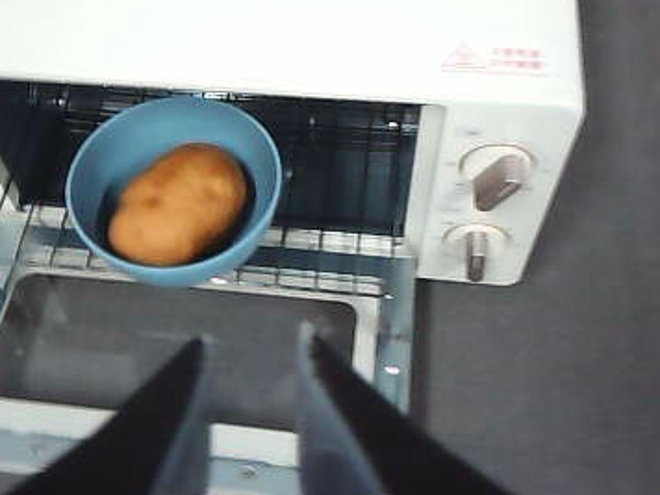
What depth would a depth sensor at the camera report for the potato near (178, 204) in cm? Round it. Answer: 45 centimeters
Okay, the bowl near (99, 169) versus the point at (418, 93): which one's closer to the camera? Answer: the point at (418, 93)
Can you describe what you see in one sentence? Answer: A blue bowl holding a brown potato sits at the opening of a white toaster oven with its door open, and my dark gripper fingers are blurred in the foreground.
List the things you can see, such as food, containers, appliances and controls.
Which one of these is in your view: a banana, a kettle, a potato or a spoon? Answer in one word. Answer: Potato
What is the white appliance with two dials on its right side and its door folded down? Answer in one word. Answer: Oven
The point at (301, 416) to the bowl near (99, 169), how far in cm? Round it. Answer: 39 centimeters
